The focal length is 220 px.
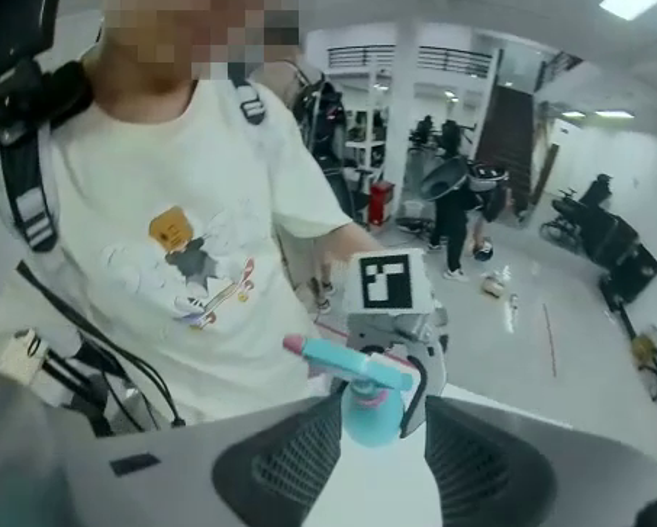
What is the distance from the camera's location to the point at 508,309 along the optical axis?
1598 millimetres

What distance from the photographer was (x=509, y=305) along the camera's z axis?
1634 mm

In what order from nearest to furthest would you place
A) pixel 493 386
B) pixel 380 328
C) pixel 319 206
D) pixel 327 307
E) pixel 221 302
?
pixel 380 328
pixel 221 302
pixel 319 206
pixel 493 386
pixel 327 307

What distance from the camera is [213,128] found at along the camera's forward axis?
229mm

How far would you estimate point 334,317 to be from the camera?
1702mm

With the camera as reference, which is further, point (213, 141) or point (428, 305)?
point (213, 141)

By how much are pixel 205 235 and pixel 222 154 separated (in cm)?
9.3

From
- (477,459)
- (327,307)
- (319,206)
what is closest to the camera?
(477,459)

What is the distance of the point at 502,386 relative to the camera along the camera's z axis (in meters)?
1.079

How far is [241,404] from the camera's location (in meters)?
0.303

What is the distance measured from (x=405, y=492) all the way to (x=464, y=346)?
1378 millimetres

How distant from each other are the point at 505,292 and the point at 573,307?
1005 millimetres

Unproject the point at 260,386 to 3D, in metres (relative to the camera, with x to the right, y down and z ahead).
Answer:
(-0.116, 0.190, 0.319)

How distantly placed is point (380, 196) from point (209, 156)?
235.2cm

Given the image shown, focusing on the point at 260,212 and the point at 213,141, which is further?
the point at 260,212

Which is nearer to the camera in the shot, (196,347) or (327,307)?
(196,347)

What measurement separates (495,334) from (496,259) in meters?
1.219

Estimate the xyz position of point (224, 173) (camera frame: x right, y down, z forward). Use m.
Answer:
(-0.122, -0.104, 0.248)

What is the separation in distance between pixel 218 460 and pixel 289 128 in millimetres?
364

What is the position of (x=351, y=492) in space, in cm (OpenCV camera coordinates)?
(2.1, 54.2, 35.9)

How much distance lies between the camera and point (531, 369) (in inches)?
43.95

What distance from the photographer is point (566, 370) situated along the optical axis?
1008mm

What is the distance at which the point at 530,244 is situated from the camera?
238.1cm
